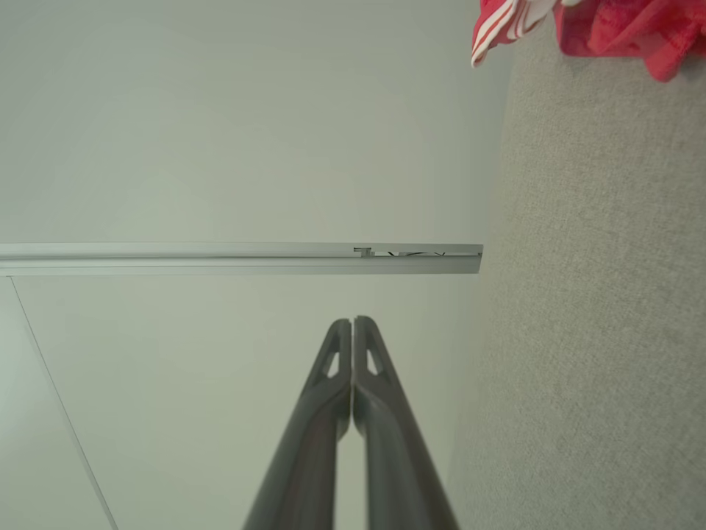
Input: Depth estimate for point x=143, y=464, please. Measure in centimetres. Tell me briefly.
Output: Roughly 96.1 cm.
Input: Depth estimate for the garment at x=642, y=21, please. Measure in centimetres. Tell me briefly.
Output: Roughly 13.9 cm.
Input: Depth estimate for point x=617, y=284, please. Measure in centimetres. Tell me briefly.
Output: Roughly 18.6 cm.
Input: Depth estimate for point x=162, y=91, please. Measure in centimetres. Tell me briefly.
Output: Roughly 64.7 cm.
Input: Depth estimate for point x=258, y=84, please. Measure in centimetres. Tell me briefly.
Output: Roughly 64.6 cm.
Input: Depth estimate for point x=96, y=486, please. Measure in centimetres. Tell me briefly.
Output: Roughly 96.9 cm.
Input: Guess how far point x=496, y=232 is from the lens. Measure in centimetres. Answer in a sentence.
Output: I'd estimate 36.8 cm.
